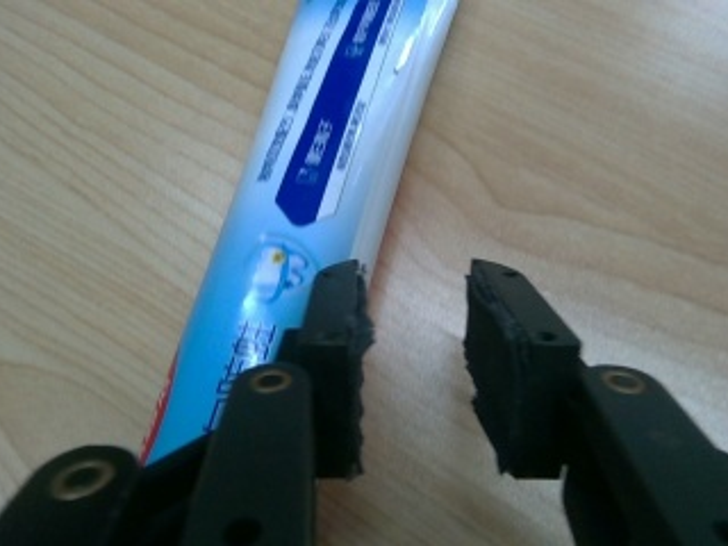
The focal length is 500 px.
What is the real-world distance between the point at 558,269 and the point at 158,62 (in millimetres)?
158

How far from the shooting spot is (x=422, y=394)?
0.127 metres

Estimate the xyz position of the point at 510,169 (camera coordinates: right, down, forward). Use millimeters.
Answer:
(44, -31, 149)

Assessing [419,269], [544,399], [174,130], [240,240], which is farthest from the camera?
[174,130]

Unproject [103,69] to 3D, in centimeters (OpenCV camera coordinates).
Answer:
(-9.7, -7.6, 18.5)

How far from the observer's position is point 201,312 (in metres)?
0.110

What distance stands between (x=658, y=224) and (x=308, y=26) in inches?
4.59

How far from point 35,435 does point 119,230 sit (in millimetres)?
63

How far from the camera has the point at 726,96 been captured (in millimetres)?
150

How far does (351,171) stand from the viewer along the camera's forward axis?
0.121m

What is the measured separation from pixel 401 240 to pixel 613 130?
0.243ft

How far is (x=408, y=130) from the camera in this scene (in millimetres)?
138

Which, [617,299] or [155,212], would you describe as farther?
[155,212]

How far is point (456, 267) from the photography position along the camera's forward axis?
139 millimetres

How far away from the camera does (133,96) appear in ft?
0.583

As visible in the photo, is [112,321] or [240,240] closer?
[240,240]

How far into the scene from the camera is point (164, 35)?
0.188 m
